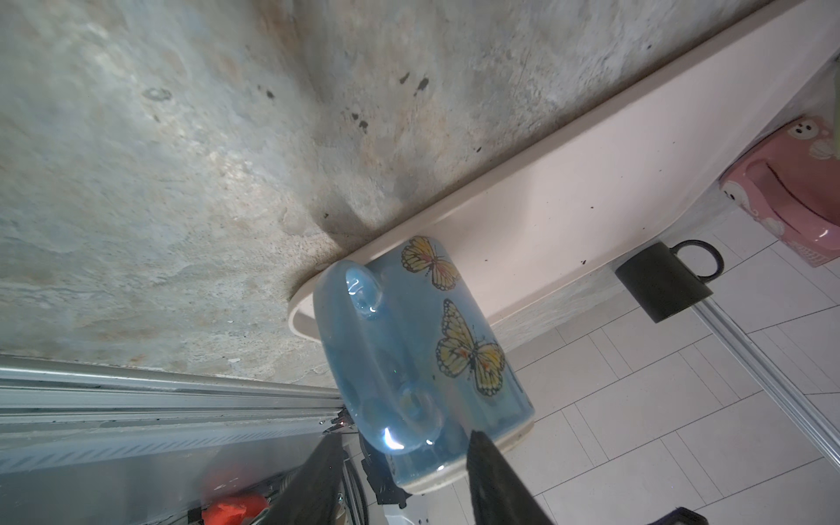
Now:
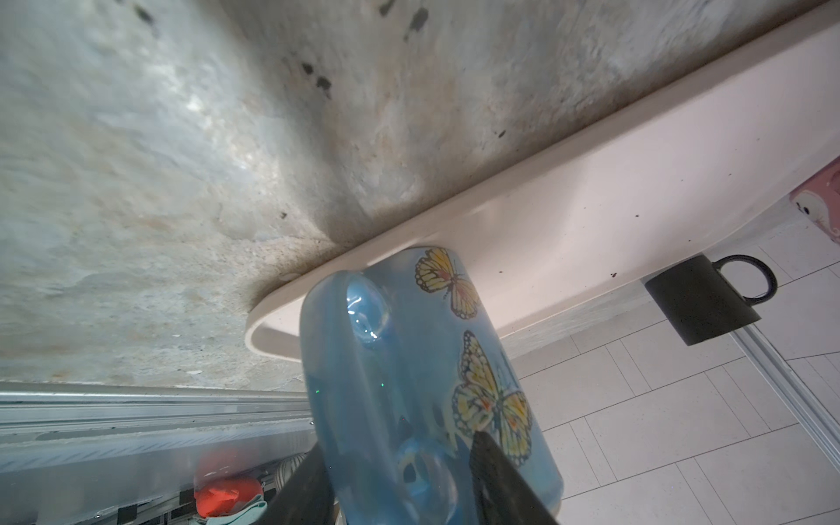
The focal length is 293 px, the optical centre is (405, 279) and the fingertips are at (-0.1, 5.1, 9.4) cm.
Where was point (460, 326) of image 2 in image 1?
[441, 296]
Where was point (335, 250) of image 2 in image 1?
[358, 242]
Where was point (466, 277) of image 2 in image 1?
[447, 259]
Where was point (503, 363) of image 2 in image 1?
[479, 323]
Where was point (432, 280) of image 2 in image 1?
[416, 262]
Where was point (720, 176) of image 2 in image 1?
[652, 172]
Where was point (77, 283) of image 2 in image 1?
[177, 273]
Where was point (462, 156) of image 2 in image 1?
[451, 167]
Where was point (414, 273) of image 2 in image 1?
[400, 258]
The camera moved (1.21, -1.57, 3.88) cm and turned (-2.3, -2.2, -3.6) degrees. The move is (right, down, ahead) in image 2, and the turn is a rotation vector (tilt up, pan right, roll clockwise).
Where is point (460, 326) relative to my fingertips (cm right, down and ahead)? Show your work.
Match in image 1: (441, 296)
Lens distortion: small
Corrected for the turn = (441, 296) rotated by (2.3, 2.2, 3.6) degrees = (452, 287)
Shift in y = 287 − 326 = -39 px
Pixels from centre = 287 − 279 = 8 px
Depth = (focal length × move down − pixels from centre × move ahead) ÷ shift = (293 × (-1.57) − 8 × 3.88) ÷ (-39) = (-460.01 − 31.04) ÷ (-39) = -491.05 ÷ (-39) = 12.6 cm
Right of the camera = (x − centre x) × depth ÷ focal length = (460 − 405) × 12.6 ÷ 293 = 2.4 cm
Down from the camera = (y − centre y) × depth ÷ focal length = (326 − 279) × 12.6 ÷ 293 = 2.0 cm
Offset = (right, down, depth) − fingertips = (2.4, 2.0, 12.6) − (-0.1, 5.1, 9.4) = (2.5, -3.1, 3.2) cm
If I closed now, would that point be between the fingertips? no
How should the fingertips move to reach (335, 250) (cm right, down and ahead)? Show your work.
Match in image 1: (358, 242)
Lens distortion: small
Corrected for the turn = (358, 242) rotated by (2.3, 2.2, 3.6) degrees = (372, 228)
Shift in x = 372 − 335 = 37 px
Pixels from centre = 372 − 405 = -33 px
Depth = (focal length × move right − pixels from centre × move ahead) ÷ shift = (293 × 1.21 − (-33) × 3.88) ÷ 37 = (354.53 − (-128.04)) ÷ 37 = 482.57 ÷ 37 = 13.0 cm
Right of the camera = (x − centre x) × depth ÷ focal length = (335 − 405) × 13.0 ÷ 293 = -3.1 cm
Down from the camera = (y − centre y) × depth ÷ focal length = (250 − 279) × 13.0 ÷ 293 = -1.3 cm
Offset = (right, down, depth) − fingertips = (-3.1, -1.3, 13.0) − (-0.1, 5.1, 9.4) = (-3.0, -6.4, 3.6) cm
If I closed now, would that point be between the fingertips? no
